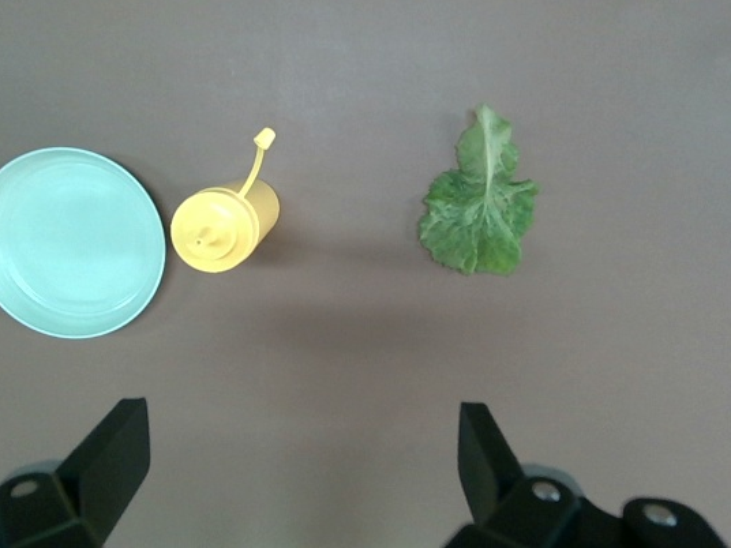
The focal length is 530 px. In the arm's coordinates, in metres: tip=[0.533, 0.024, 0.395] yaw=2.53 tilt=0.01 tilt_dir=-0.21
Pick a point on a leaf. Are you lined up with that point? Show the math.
Leaf: pixel (475, 221)
Spot straight below the gripper: (332, 235)
Gap right in the image ≈ 0.147 m
Gap up in the image ≈ 0.015 m
Image right, in the arm's axes = (cos(yaw), sin(yaw)) = (cos(2.53), sin(2.53)) = (-0.819, 0.574)
Image up, in the arm's axes = (-sin(yaw), cos(yaw)) = (-0.574, -0.819)
Move = gap right × image right + gap up × image up = 0.147 × (-0.819, 0.574) + 0.015 × (-0.574, -0.819) = (-0.129, 0.072) m
Target = tip + move = (0.533, 0.024) + (-0.129, 0.072) = (0.404, 0.096) m
Length of the move = √((-0.129)² + 0.072²) = 0.148 m
Lined up (within 0.02 m)? 0.148 ≥ 0.02, so no
